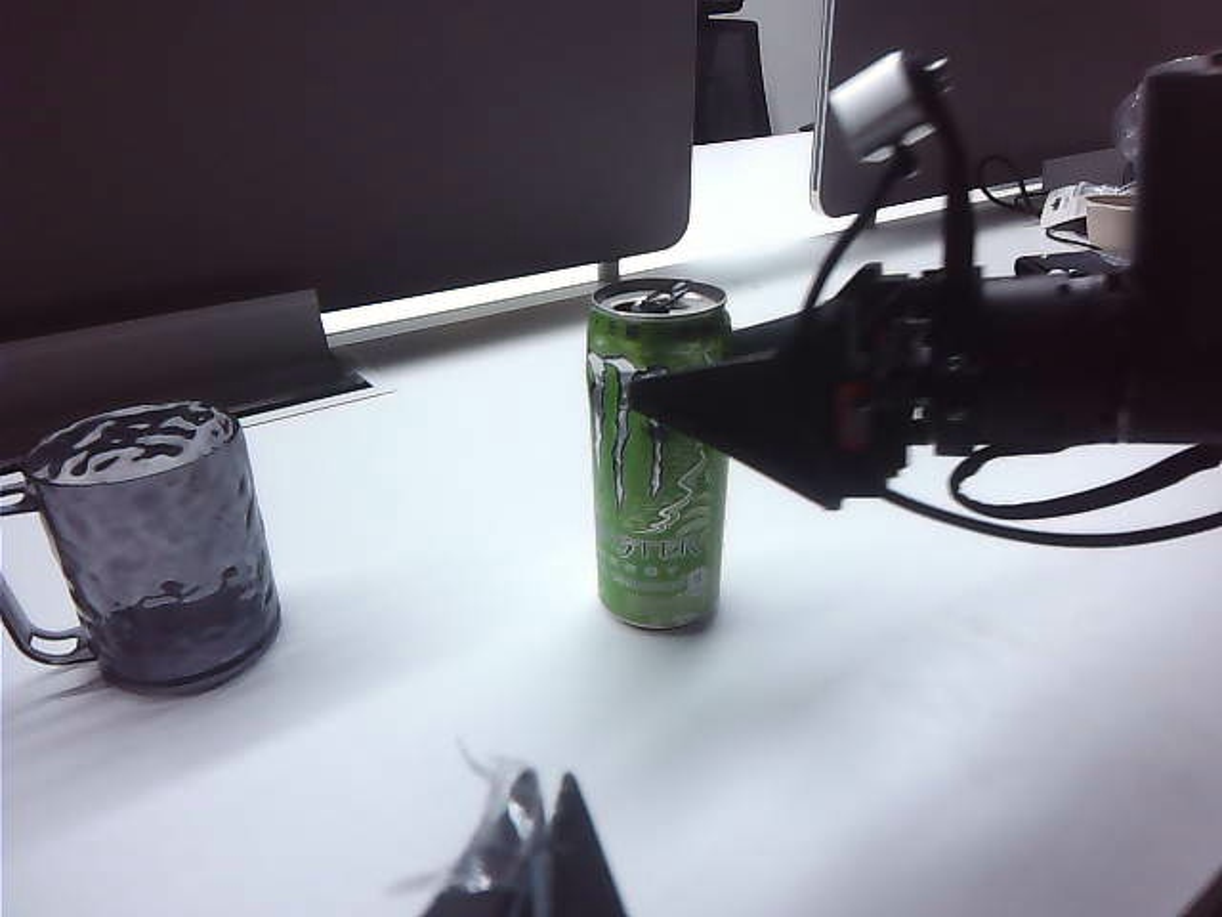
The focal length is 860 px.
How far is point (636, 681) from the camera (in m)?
0.358
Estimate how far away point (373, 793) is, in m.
0.309
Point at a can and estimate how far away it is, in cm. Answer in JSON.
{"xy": [659, 482], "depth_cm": 35.0}
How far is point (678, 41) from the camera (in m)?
0.826
